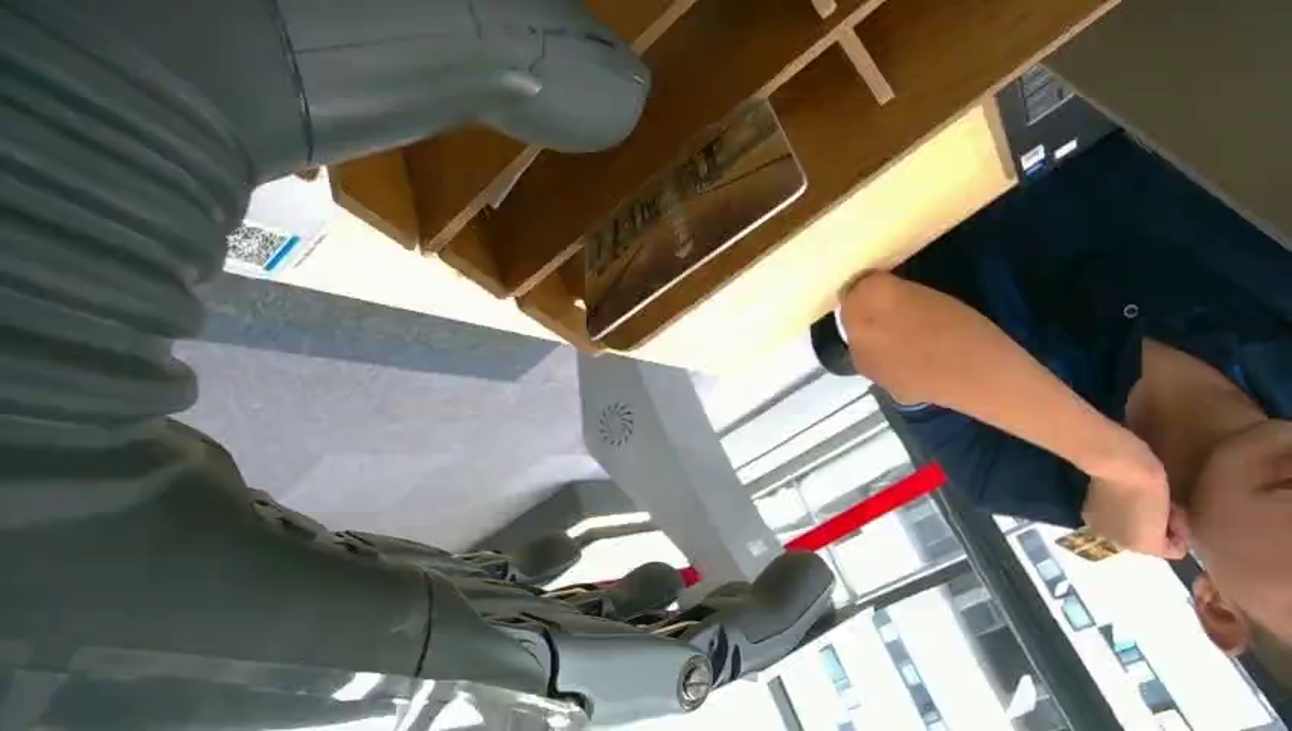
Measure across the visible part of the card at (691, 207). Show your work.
True span ≈ 5.6 cm
Edges: (584, 286), (786, 138)
Apparent span = √((786 - 584)² + (286 - 138)²) = 250 px
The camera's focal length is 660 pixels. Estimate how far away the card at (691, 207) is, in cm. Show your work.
Depth = focal length · true span / apparent span = 660 · 5.6 / 250 = 14.8 cm
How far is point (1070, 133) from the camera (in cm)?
46.1
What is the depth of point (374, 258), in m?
0.33
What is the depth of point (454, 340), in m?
1.94
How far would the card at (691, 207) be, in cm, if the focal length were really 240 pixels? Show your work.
Depth = focal length · true span / apparent span = 240 · 5.6 / 250 = 5.4 cm
